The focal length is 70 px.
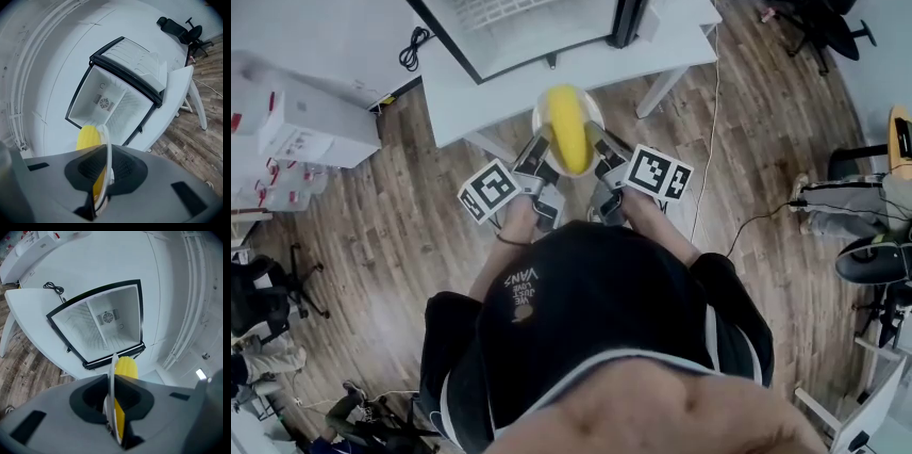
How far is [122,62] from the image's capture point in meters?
0.313

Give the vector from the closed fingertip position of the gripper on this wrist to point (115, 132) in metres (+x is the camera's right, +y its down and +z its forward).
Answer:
(0.047, 0.139, 0.489)

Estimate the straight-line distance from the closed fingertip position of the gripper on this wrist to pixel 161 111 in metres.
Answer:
0.373

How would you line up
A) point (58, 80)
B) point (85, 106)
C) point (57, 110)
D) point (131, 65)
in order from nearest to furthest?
point (131, 65) → point (85, 106) → point (58, 80) → point (57, 110)

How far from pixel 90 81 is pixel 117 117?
378mm

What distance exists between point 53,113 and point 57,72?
0.829m

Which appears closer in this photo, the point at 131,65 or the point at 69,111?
the point at 131,65

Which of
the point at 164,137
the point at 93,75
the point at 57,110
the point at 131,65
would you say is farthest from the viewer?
the point at 57,110

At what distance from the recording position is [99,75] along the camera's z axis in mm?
432

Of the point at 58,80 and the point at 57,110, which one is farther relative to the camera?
the point at 57,110

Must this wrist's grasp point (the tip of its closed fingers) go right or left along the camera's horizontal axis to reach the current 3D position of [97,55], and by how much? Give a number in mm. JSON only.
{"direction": "left", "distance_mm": 55}

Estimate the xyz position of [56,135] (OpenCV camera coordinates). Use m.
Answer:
(-1.271, 0.570, 1.179)

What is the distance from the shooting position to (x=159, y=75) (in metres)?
0.349

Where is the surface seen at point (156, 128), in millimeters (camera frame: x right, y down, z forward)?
(233, 87, 304)

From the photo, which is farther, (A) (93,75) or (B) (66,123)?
(B) (66,123)

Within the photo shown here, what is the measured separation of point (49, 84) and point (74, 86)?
0.671 m

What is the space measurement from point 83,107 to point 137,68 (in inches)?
19.39

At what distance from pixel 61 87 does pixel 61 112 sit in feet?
1.569

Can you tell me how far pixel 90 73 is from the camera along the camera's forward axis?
0.343 metres

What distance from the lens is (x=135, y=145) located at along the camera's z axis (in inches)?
14.54

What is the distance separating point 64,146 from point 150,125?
172.8 centimetres

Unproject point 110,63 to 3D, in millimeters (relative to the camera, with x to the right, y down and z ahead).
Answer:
(-3, -239, 282)

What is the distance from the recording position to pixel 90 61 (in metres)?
0.297

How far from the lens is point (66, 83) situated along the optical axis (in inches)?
38.38

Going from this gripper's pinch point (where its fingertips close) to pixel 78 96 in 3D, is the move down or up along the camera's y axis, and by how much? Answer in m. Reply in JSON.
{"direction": "up", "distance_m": 0.146}

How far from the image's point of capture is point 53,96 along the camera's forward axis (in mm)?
1021

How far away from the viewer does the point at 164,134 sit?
87.5 cm
